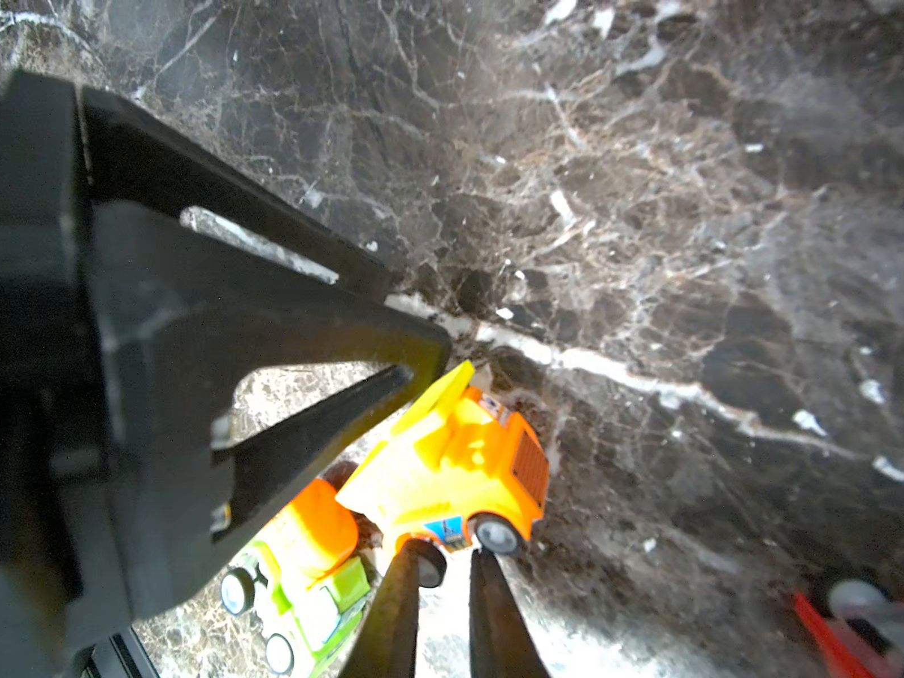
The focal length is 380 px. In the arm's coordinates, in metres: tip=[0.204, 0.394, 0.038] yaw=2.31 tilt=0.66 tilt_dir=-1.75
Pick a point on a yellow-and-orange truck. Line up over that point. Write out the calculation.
Yellow-and-orange truck: at (453, 463)
Where the gripper would land: (441, 565)
Error right in the picture: about 0.007 m
Error up in the picture: about 0.026 m
Picture right, in the arm's axes = (cos(yaw), sin(yaw)) = (cos(2.31), sin(2.31)) = (-0.674, 0.739)
Picture up, in the arm's axes = (-sin(yaw), cos(yaw)) = (-0.739, -0.674)
Move = error right * picture right + error up * picture up = 0.007 * (-0.674, 0.739) + 0.026 * (-0.739, -0.674) = (-0.024, -0.012) m
Goal = tip + move = (0.204, 0.394) + (-0.024, -0.012) = (0.180, 0.382) m
Length of the move = sqrt((-0.024)^2 + (-0.012)^2) = 0.027 m
Already lined up (within 0.02 m)? 0.027 >= 0.02, so no
